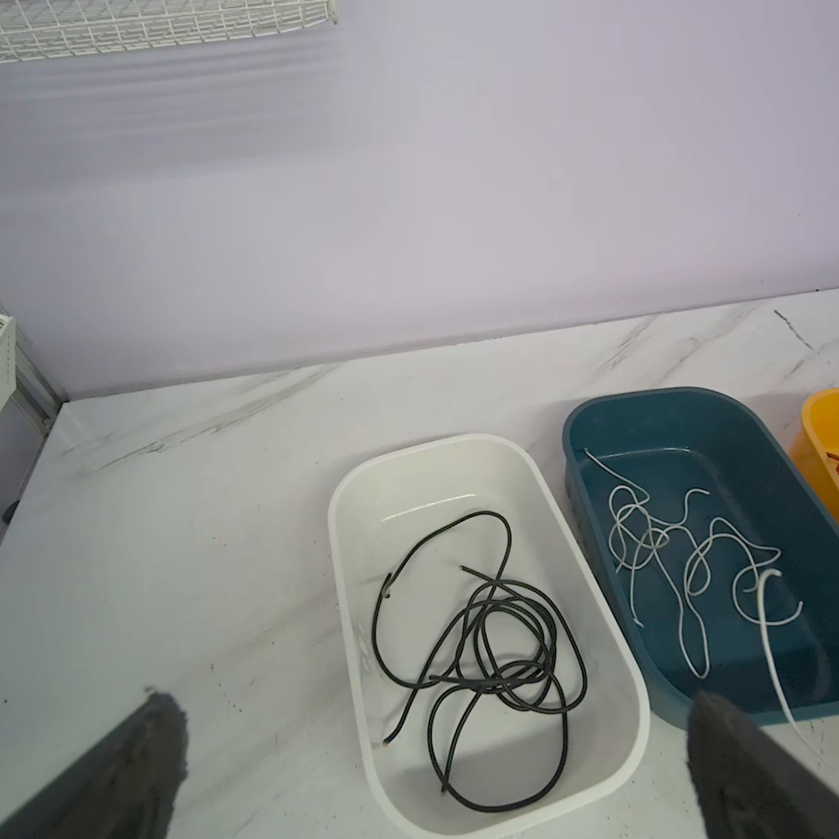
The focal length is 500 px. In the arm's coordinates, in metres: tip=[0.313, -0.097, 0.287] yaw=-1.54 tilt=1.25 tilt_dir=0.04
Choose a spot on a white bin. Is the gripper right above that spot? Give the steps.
White bin: pixel (436, 483)
Going straight down, the gripper lands: below the image
Gap right in the image: about -0.009 m
Gap up in the image: about 0.248 m
Image right, in the arm's axes = (cos(yaw), sin(yaw)) = (cos(-1.54), sin(-1.54)) = (0.031, -1.000)
Image up, in the arm's axes = (-sin(yaw), cos(yaw)) = (1.000, 0.031)
Move = gap right * image right + gap up * image up = -0.009 * (0.031, -1.000) + 0.248 * (1.000, 0.031) = (0.248, 0.017) m
New position = tip + move = (0.313, -0.097) + (0.248, 0.017) = (0.561, -0.080) m
Length of the move = sqrt(0.248^2 + 0.017^2) = 0.249 m
Lined up (within 0.02 m)? 0.249 >= 0.02, so no
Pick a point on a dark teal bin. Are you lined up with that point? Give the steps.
Dark teal bin: pixel (838, 572)
Going straight down, the gripper lands: below the image
Gap right in the image: about 0.263 m
Gap up in the image: about 0.145 m
Image right, in the arm's axes = (cos(yaw), sin(yaw)) = (cos(-1.54), sin(-1.54)) = (0.031, -1.000)
Image up, in the arm's axes = (-sin(yaw), cos(yaw)) = (1.000, 0.031)
Move = gap right * image right + gap up * image up = 0.263 * (0.031, -1.000) + 0.145 * (1.000, 0.031) = (0.153, -0.259) m
New position = tip + move = (0.313, -0.097) + (0.153, -0.259) = (0.466, -0.356) m
Length of the move = sqrt(0.153^2 + (-0.259)^2) = 0.301 m
Lined up (within 0.02 m)? 0.301 >= 0.02, so no
